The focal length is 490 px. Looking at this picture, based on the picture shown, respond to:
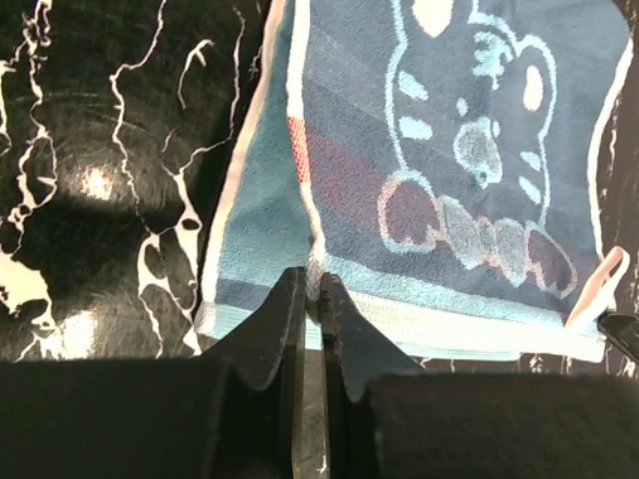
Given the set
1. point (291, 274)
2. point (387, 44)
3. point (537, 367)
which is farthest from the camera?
point (537, 367)

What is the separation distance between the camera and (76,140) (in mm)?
164

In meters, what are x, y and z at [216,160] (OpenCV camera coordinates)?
(-0.041, -0.031, 0.195)

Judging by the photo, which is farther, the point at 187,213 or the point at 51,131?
the point at 187,213

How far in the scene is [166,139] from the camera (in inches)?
7.15

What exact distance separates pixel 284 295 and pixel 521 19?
24.2cm

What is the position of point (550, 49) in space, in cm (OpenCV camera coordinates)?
(14.2, -11.7, 29.7)

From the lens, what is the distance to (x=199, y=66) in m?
0.184

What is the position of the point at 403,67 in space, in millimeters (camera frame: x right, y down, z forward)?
(40, -83, 232)

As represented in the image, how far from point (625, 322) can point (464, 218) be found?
0.439 feet

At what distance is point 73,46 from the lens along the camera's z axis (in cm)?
15.8

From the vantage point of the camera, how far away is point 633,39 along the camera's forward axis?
38.2 centimetres

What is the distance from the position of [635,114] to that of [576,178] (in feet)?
0.424

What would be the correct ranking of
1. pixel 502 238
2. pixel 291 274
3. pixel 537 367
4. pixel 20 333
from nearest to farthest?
pixel 291 274
pixel 20 333
pixel 502 238
pixel 537 367

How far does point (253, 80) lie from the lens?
19.8 cm

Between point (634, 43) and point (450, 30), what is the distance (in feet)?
0.769

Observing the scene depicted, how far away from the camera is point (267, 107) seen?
19.7cm

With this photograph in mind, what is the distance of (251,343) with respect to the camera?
0.090 meters

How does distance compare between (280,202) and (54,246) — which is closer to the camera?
(54,246)

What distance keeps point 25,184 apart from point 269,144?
0.290 feet

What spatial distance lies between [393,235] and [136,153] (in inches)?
4.08

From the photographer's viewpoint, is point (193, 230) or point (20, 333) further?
point (193, 230)

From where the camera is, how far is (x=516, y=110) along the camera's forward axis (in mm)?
290
